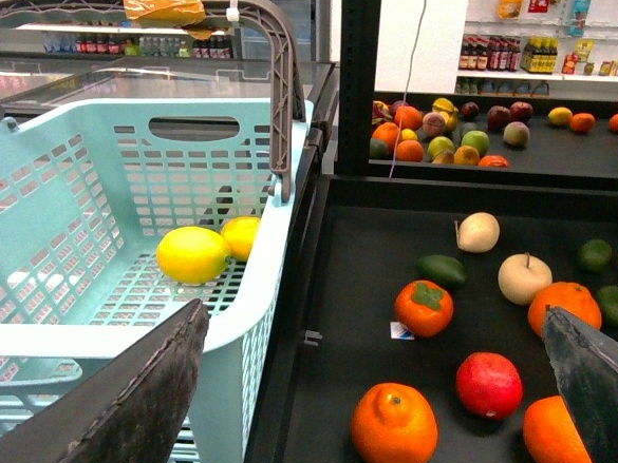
Would moving the gripper 50 cm in its pointing direction leave it still before the handle at column 74, row 2? Format: JSON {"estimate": false}
What would it take, sideways and vertically, for the arm to point at the handle at column 74, row 2 (centimeters)? Format: JSON Use signs: + is right and up. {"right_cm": -17.7, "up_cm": 6.1}
Is the gripper currently to the right of the lemon at column 193, row 254, so that it must move left? Format: JSON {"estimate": true}
